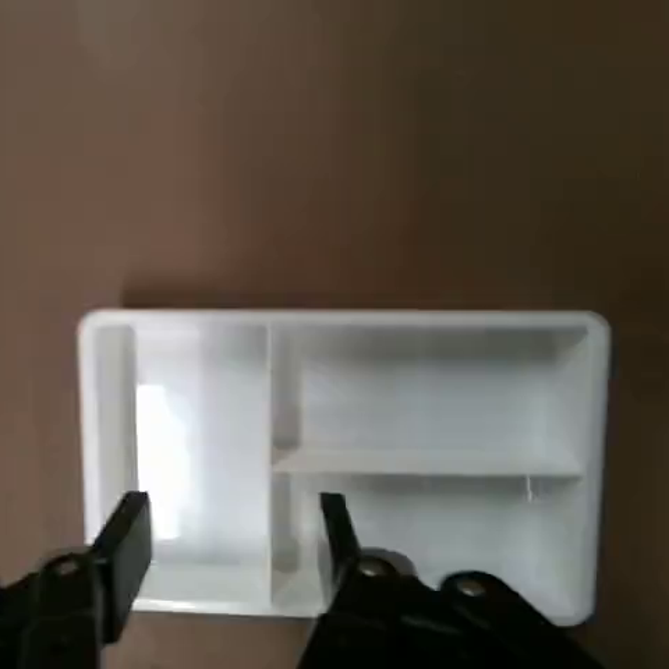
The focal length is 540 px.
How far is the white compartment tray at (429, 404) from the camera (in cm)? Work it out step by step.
Physical size ≈ 23.8 cm
Edge pixels: (84, 465), (603, 469)
Size in the image = sqrt((603 - 84)^2 + (469 - 465)^2) = 519 px
Depth = focal length * physical size / size in the image = 540 * 23.8 / 519 = 24.8 cm
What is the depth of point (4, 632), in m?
0.092
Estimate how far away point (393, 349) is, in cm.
26.5
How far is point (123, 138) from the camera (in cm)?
26.8
